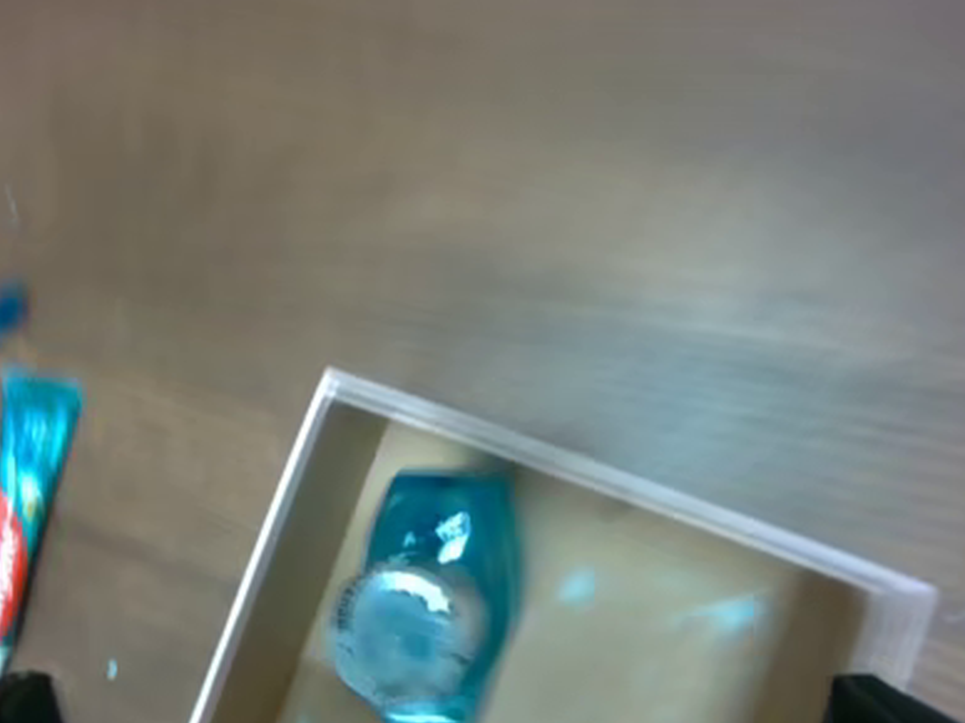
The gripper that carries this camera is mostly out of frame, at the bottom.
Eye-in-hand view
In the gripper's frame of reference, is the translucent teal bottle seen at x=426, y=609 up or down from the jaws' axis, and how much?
4 centimetres down.

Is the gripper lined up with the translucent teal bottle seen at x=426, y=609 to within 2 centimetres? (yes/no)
No.

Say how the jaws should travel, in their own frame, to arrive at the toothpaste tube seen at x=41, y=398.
18 centimetres to the left, 7 centimetres down, 27 centimetres forward.

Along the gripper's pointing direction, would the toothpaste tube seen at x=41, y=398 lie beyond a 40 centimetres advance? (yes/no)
No.

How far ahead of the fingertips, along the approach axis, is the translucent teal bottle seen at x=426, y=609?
7 centimetres.

